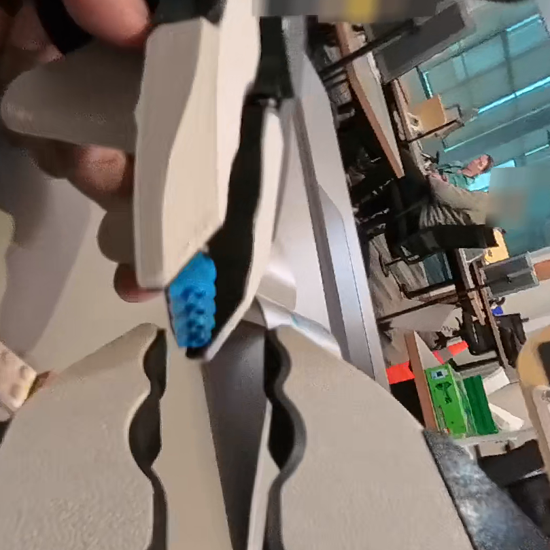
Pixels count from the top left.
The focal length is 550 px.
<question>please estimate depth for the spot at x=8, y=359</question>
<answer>About 17.1 cm</answer>
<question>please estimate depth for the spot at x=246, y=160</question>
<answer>About 17.6 cm</answer>
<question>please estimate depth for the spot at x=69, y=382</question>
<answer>About 9.8 cm</answer>
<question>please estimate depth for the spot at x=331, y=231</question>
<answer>About 66.4 cm</answer>
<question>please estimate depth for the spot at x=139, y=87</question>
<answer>About 13.3 cm</answer>
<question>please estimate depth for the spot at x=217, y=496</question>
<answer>About 26.4 cm</answer>
